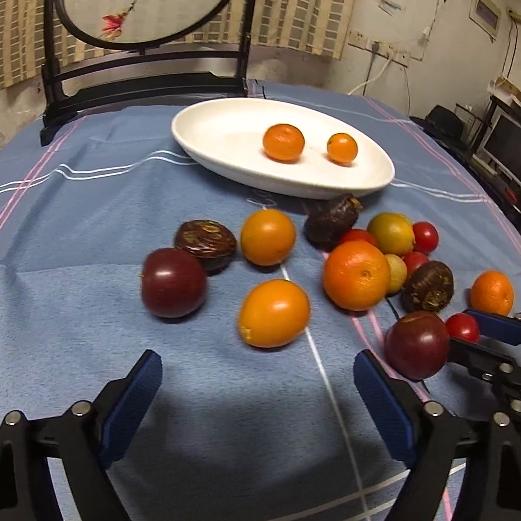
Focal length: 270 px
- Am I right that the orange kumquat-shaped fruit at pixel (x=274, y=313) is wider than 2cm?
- yes
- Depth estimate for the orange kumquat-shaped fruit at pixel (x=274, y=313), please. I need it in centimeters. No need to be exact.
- 13cm
